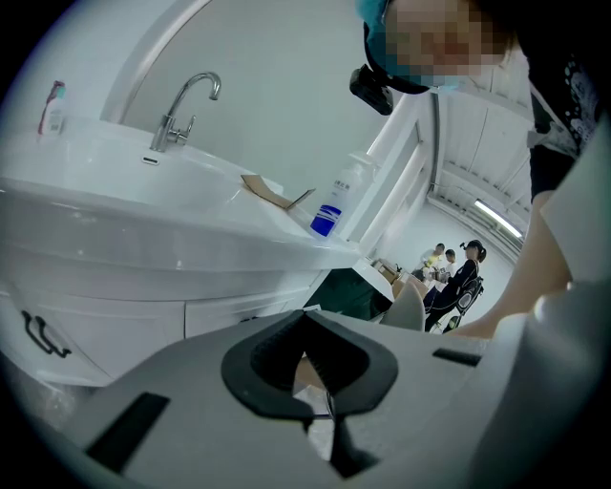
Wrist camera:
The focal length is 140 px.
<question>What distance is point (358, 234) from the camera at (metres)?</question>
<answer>about 2.090 m</answer>
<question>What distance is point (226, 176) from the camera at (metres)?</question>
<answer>about 0.461 m</answer>
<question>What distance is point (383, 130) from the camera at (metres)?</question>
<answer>about 1.099 m</answer>
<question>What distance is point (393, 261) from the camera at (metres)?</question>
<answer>about 3.363 m</answer>
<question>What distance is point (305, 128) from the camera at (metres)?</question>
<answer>about 0.733 m</answer>
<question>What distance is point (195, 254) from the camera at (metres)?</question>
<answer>about 0.108 m</answer>
